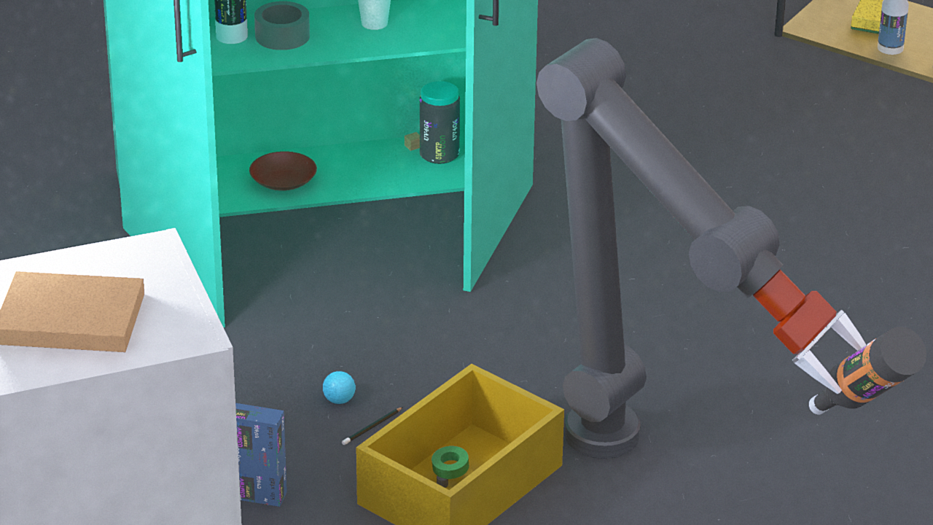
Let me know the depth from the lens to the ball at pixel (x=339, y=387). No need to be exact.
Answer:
approx. 4.6 metres
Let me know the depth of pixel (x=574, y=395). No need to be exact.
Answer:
approx. 4.5 metres
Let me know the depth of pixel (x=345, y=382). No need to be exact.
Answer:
approx. 4.6 metres
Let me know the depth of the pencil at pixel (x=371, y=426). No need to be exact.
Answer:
approx. 4.6 metres
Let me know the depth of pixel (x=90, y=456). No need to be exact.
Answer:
approx. 3.7 metres
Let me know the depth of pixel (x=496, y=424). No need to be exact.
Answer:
approx. 4.5 metres
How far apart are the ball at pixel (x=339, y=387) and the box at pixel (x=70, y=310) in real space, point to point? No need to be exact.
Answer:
approx. 0.9 metres
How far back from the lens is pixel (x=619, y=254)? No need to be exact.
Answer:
approx. 5.0 metres
